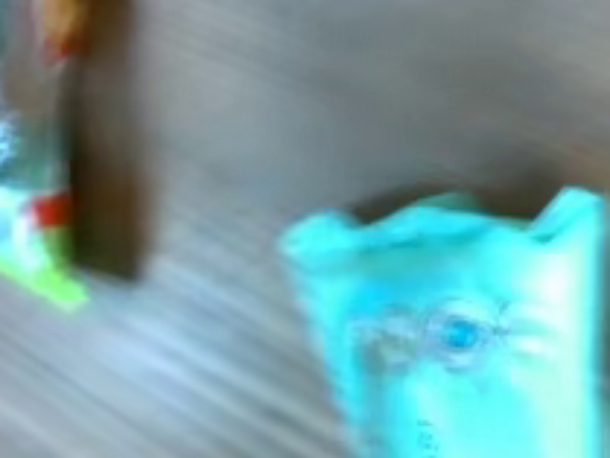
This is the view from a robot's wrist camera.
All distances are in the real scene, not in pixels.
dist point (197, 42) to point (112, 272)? 0.070 m
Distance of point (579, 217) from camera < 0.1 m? nope
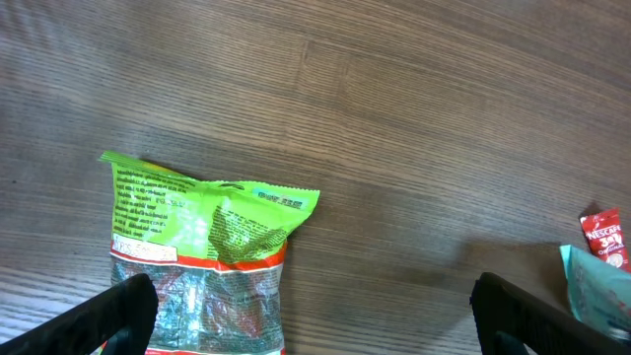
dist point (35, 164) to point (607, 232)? 0.502 m
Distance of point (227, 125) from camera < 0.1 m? nope
